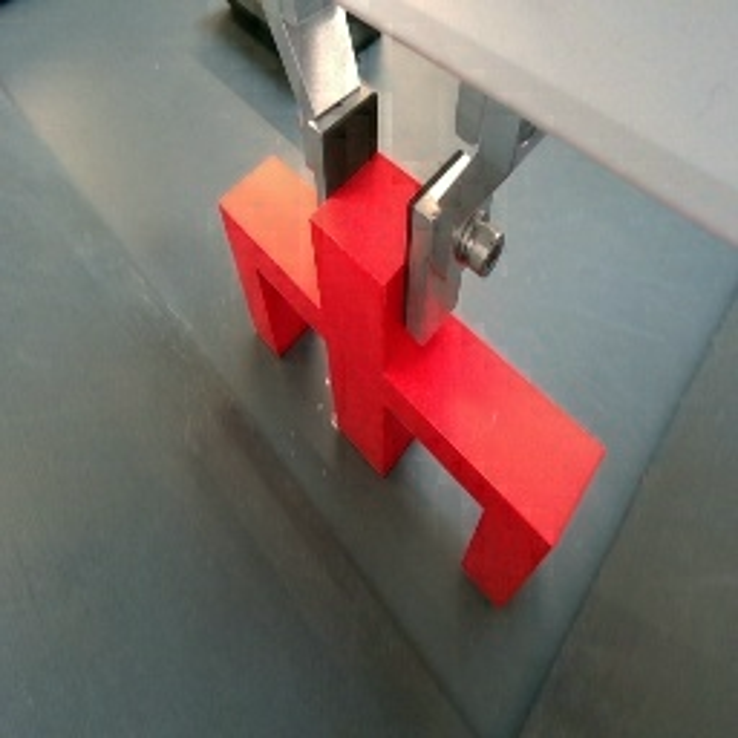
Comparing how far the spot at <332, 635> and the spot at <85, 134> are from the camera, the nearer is the spot at <332, 635>.
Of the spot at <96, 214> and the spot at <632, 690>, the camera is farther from the spot at <96, 214>.
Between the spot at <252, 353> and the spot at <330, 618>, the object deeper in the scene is the spot at <252, 353>.
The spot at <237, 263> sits 215 millimeters from the camera.
